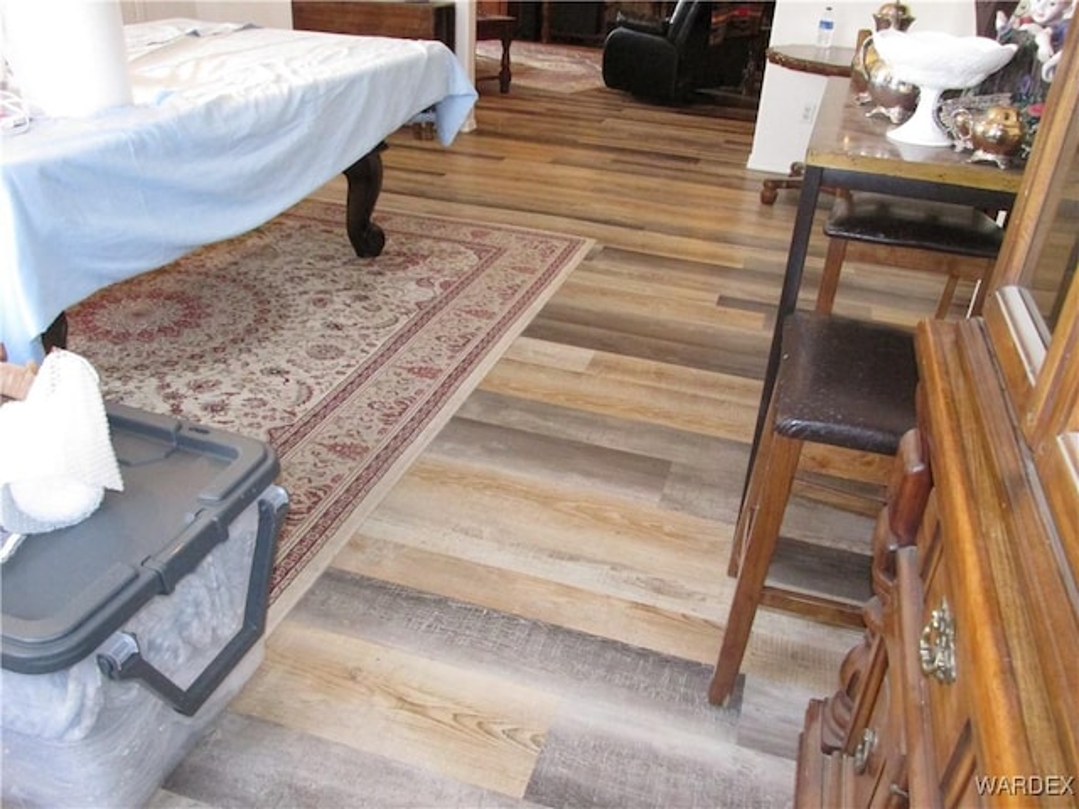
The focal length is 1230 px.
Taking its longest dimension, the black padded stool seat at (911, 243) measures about 0.38 m.
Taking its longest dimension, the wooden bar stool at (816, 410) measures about 0.70 m.
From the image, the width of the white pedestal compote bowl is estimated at 0.25 m.
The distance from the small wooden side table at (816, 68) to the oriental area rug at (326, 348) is 2.05 m.
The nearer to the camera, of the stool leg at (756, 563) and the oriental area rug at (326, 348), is the stool leg.
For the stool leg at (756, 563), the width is 0.04 m.
